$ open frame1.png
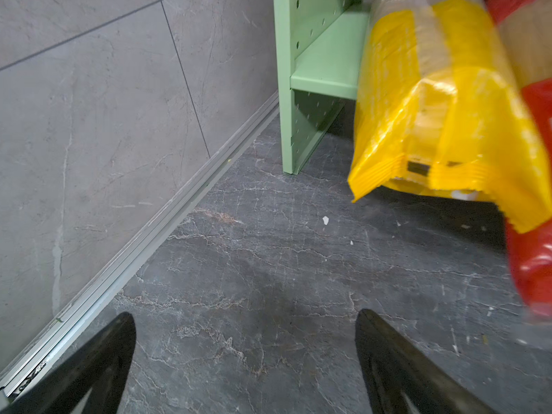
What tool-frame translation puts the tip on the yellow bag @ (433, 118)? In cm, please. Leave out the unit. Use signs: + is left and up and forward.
-7.5, 7.3, 3.3

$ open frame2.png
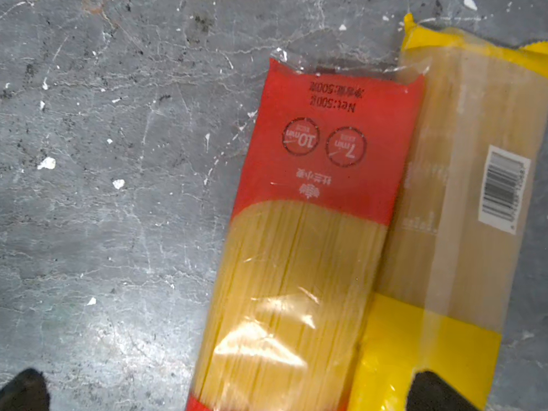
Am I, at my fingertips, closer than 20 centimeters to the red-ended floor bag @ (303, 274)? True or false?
true

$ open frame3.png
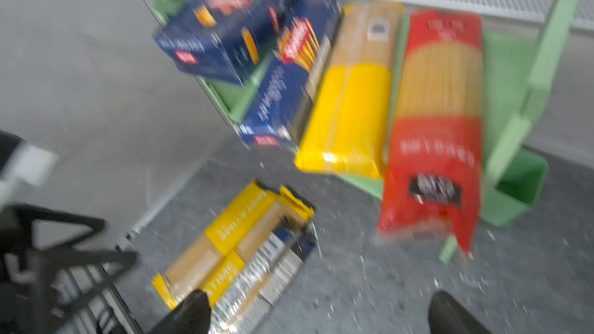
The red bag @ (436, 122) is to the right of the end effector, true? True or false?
true

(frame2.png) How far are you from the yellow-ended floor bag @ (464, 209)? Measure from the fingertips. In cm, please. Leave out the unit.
14.7

